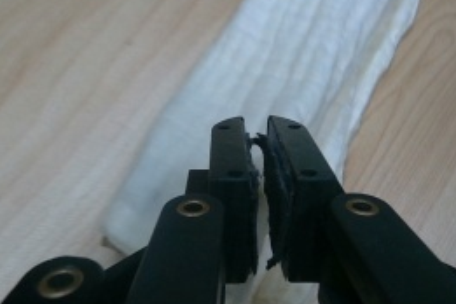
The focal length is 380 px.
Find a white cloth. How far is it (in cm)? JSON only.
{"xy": [294, 63], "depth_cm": 17.6}
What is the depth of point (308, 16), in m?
0.19
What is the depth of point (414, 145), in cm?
16.6
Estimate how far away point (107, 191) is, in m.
0.14
